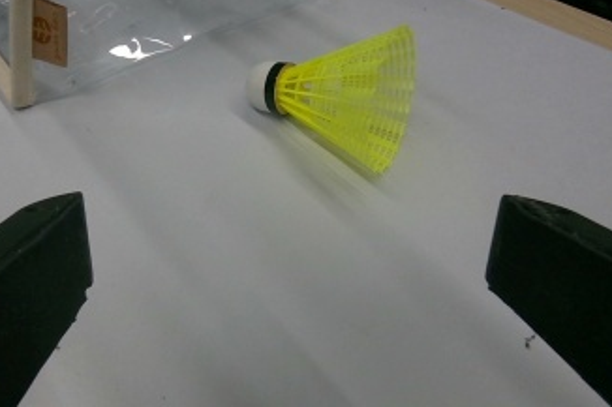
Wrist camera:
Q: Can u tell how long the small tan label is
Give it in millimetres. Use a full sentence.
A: Taking its longest dimension, the small tan label measures about 29 mm.
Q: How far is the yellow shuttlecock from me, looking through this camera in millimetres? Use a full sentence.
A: The depth of the yellow shuttlecock is 174 mm.
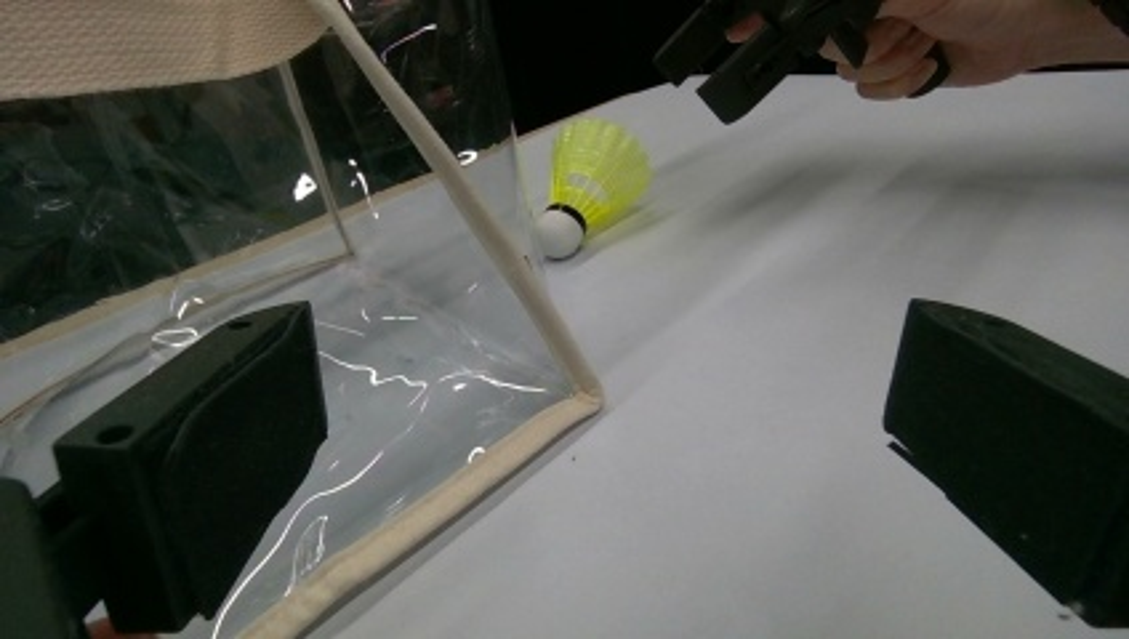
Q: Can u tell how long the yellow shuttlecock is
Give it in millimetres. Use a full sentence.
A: Taking its longest dimension, the yellow shuttlecock measures about 72 mm.
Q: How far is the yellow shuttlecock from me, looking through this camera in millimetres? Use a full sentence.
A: The depth of the yellow shuttlecock is 335 mm.
